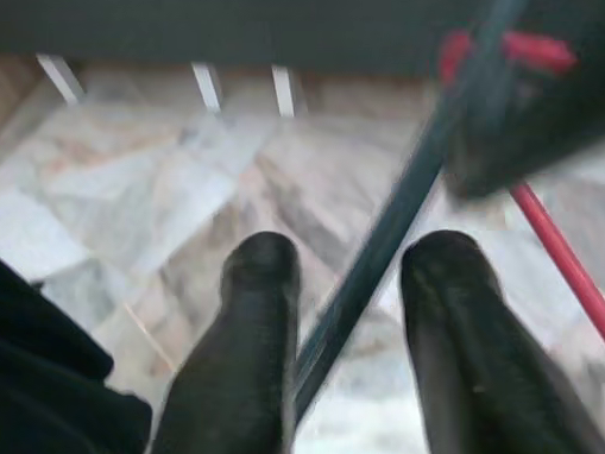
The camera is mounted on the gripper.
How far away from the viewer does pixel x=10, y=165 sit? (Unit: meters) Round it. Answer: About 1.14 meters.
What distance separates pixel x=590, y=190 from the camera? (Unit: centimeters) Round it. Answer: About 92 centimeters.
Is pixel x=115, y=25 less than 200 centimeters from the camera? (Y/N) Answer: Y.
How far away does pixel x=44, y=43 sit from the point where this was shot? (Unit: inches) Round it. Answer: About 37 inches from the camera.
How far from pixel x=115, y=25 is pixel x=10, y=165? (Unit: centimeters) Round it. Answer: It comes to 49 centimeters.
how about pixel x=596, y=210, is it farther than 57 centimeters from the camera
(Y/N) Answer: Y.
